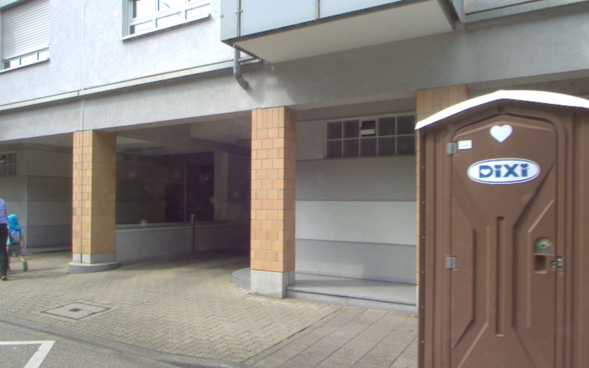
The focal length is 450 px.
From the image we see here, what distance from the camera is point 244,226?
1362cm

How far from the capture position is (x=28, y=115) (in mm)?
10182

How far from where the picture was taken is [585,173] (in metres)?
2.84

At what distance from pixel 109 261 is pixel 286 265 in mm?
4507

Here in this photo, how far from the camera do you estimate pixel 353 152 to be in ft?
25.4

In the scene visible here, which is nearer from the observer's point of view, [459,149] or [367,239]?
[459,149]

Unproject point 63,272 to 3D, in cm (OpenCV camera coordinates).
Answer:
(-461, 171, 884)

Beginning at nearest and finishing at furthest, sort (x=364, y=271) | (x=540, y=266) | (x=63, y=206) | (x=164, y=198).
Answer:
(x=540, y=266), (x=364, y=271), (x=63, y=206), (x=164, y=198)

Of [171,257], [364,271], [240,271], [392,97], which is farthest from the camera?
[171,257]

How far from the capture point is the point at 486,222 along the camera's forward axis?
3.14 metres

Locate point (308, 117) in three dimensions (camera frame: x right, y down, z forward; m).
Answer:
(0.25, -1.14, 8.11)

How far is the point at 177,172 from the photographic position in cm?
1740

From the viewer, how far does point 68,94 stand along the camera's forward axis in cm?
927

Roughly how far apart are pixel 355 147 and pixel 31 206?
9692 mm

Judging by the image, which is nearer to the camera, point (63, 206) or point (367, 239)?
point (367, 239)

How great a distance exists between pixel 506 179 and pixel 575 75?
291 centimetres

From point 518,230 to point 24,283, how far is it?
811 centimetres

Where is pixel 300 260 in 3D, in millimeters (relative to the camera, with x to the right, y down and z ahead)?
(106, 1330, 8061)

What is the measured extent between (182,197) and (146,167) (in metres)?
2.31

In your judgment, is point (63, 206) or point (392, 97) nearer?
point (392, 97)

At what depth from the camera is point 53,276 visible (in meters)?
8.55

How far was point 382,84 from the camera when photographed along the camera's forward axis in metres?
6.10

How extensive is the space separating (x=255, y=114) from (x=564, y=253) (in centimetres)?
502
